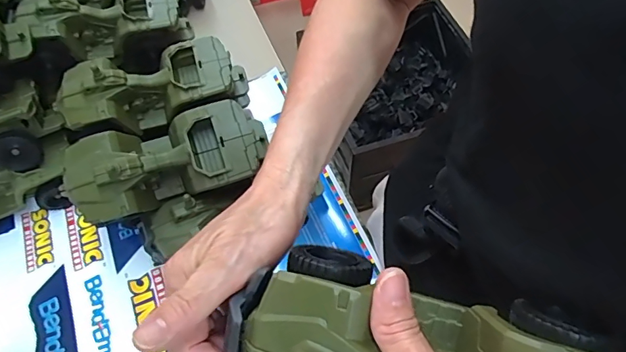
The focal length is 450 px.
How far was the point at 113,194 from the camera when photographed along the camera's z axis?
406mm

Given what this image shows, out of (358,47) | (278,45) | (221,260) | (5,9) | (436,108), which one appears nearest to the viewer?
(221,260)

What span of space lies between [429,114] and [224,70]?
34.52 inches

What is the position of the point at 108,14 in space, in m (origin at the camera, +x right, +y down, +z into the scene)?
(-0.230, -0.182, 0.505)

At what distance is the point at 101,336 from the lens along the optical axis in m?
0.459

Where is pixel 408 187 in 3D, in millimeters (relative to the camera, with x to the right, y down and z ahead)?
(78, 9, 365)

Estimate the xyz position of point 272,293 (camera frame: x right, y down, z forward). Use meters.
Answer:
(-0.019, 0.054, 0.205)

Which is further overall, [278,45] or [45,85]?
[278,45]

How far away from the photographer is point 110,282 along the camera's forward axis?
488 millimetres

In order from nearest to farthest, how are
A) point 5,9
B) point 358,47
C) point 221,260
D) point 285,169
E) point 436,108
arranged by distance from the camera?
1. point 221,260
2. point 285,169
3. point 358,47
4. point 5,9
5. point 436,108

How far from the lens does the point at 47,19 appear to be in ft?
1.563

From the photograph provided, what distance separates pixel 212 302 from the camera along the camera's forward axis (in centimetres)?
21.9

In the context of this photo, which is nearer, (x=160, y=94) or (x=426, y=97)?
(x=160, y=94)

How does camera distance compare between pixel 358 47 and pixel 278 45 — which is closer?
pixel 358 47

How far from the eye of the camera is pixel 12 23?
0.461 m

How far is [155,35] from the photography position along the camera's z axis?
0.510 meters

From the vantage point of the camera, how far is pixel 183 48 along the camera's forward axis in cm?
47.5

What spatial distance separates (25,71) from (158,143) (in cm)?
18.2

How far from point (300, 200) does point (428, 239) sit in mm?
99

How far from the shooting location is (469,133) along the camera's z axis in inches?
9.11

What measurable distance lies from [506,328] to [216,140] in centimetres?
32.7

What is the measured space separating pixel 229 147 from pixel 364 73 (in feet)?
0.529

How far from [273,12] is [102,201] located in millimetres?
1347
